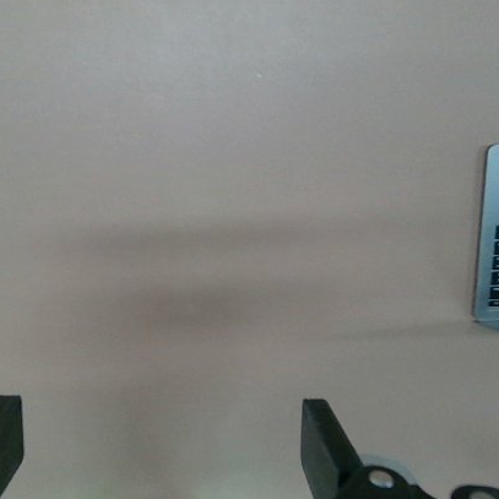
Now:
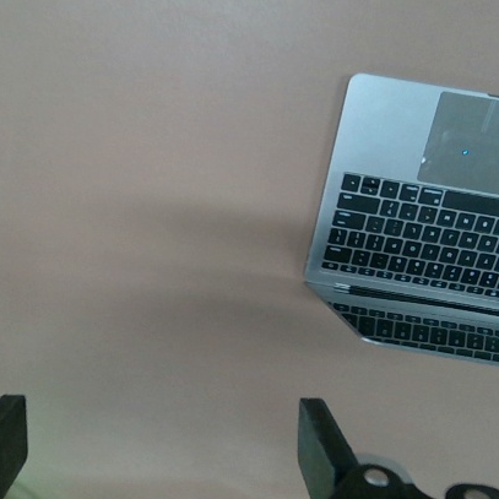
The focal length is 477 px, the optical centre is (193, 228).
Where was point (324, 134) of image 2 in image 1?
[472, 196]
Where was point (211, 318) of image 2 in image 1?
[397, 368]
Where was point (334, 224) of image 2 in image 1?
[493, 269]
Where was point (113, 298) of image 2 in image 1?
[308, 367]
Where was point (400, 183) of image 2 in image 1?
out of view
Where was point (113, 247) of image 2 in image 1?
[304, 324]
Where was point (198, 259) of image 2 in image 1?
[379, 320]
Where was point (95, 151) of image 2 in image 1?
[280, 248]
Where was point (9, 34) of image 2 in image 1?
[197, 168]
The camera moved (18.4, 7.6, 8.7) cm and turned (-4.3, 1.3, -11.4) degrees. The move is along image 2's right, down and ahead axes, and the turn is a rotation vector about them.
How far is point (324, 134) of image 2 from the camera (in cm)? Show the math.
Match in image 1: (472, 196)
Lens distortion: small
Corrected for the turn = (472, 196) rotated by (4.3, -1.3, 11.4) degrees = (463, 215)
Shift in x = 463 - 324 = 139 px
Pixels from centre = 463 - 193 = 270 px
Depth = (focal length · move right - pixels from centre · move ahead) / shift = (477 · 18.4 - 270 · 8.7) / 139 = (8776.8 - 2349) / 139 = 6427.8 / 139 = 46.2 cm
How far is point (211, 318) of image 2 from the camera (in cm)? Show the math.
Match in image 1: (397, 368)
Lens distortion: small
Corrected for the turn = (397, 368) rotated by (4.3, -1.3, 11.4) degrees = (353, 364)
Shift in x = 353 - 211 = 142 px
Pixels from centre = 353 - 193 = 160 px
Depth = (focal length · move right - pixels from centre · move ahead) / shift = (477 · 18.4 - 160 · 8.7) / 142 = (8776.8 - 1392) / 142 = 7384.8 / 142 = 52.0 cm
